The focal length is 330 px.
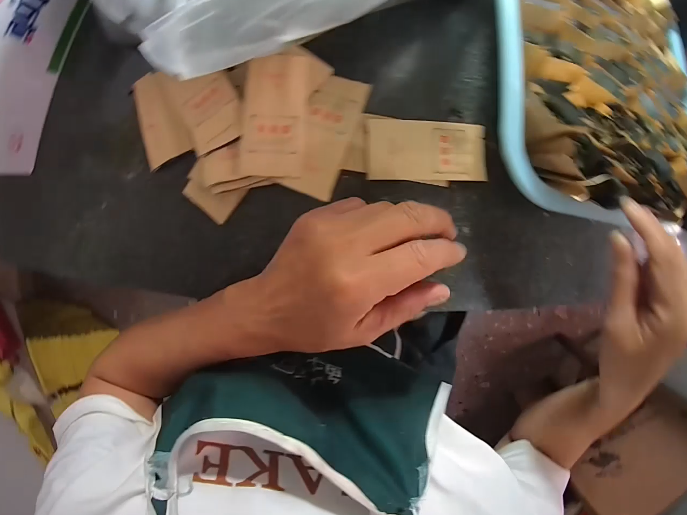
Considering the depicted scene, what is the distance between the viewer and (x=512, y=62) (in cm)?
17.9

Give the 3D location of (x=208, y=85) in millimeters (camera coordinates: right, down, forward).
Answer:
(-123, -153, 252)

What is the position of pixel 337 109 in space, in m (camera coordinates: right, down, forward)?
(-0.005, -0.125, 0.261)

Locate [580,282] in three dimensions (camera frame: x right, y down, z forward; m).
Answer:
(0.257, 0.035, 0.293)

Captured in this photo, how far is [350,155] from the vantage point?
0.27 meters

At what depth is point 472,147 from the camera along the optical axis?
268mm

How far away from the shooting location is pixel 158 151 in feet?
0.89

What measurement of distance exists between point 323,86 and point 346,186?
9.1 centimetres

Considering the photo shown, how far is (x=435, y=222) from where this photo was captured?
0.19 metres

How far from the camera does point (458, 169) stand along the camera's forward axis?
270 millimetres

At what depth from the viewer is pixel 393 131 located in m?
0.26

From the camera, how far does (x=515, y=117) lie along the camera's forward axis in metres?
0.19

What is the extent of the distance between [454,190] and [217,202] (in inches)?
8.28

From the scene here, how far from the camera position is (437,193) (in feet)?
0.93
